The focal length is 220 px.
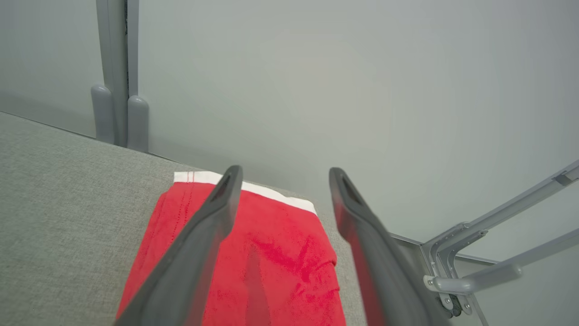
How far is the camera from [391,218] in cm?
74.9

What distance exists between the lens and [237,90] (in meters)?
0.422

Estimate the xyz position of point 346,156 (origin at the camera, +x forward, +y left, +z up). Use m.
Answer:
(0.545, -0.145, 0.008)

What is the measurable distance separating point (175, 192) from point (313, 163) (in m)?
0.413

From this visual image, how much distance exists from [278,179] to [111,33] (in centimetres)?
44.9

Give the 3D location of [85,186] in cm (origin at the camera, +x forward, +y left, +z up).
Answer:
(18.2, 17.2, -2.3)

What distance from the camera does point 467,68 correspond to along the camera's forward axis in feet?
1.288

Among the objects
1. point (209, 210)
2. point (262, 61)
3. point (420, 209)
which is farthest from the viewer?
point (420, 209)

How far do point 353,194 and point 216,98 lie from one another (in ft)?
1.334

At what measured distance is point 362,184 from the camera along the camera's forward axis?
617 millimetres

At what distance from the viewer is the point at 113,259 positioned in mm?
152

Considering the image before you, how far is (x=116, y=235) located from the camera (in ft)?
0.539

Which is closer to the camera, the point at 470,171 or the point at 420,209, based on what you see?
the point at 470,171

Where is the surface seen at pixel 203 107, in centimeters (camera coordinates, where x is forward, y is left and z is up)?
(44.7, 17.0, 10.5)

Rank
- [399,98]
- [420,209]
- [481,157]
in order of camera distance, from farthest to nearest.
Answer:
[420,209] > [481,157] > [399,98]

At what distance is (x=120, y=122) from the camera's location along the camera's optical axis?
466 millimetres

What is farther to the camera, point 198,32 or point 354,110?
point 354,110

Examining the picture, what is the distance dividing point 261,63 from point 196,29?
0.113m

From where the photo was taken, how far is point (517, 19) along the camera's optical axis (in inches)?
13.14

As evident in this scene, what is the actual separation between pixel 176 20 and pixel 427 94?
0.468 m

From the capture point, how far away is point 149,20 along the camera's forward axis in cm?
33.8

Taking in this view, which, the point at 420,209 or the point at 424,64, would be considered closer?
the point at 424,64

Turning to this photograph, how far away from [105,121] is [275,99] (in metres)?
0.369
